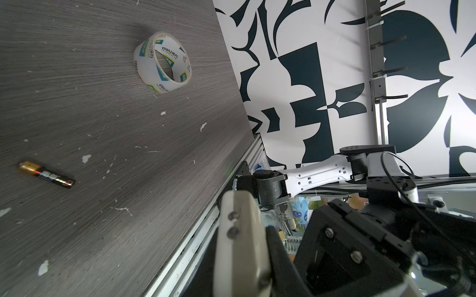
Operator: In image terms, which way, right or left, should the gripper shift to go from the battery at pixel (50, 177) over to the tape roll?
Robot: right
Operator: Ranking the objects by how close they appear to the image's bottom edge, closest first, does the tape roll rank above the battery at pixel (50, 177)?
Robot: no
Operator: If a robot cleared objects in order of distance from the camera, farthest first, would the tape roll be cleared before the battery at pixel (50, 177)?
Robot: yes
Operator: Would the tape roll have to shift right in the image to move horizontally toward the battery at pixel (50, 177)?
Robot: no
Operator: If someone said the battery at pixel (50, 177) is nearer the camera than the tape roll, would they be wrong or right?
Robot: right
